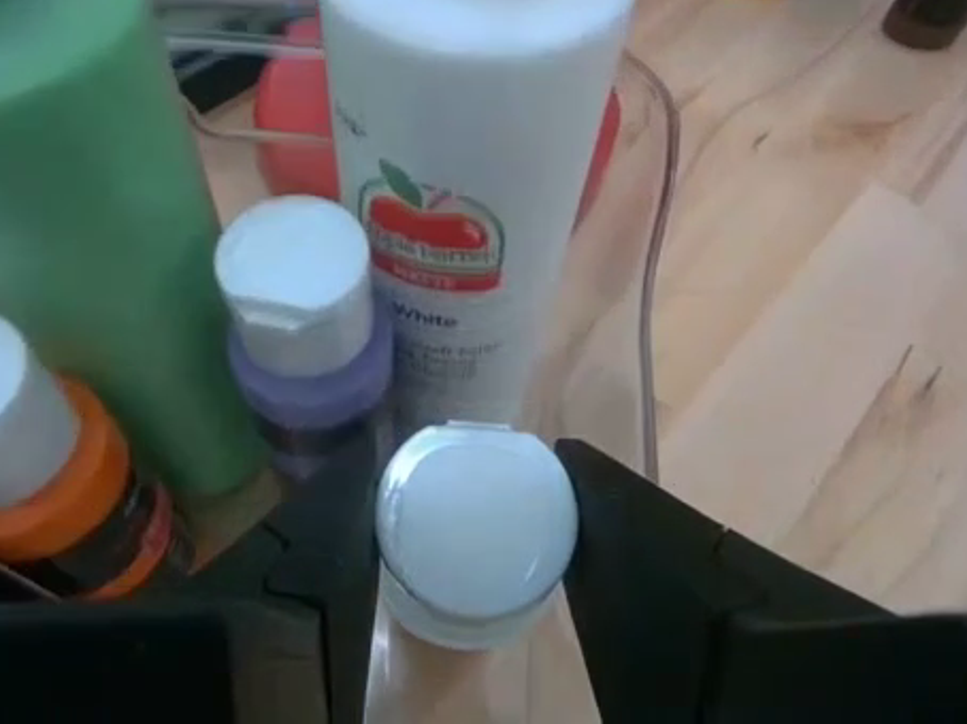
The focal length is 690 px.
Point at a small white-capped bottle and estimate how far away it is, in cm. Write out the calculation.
Pixel: (476, 533)
Endpoints: (477, 424), (477, 650)
Apparent size = 650 − 424 = 226 px
Physical size ≈ 3.0 cm
Depth = focal length × physical size / apparent size = 690 × 3.0 / 226 = 9.2 cm
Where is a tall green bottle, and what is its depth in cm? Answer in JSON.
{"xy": [24, 160], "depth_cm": 9.5}
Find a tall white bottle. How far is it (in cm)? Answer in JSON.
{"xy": [473, 150], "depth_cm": 10.6}
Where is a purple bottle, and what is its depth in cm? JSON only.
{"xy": [309, 328], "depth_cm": 11.6}
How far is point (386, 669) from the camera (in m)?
0.18
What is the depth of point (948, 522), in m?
0.20
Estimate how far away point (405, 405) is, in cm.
17.5
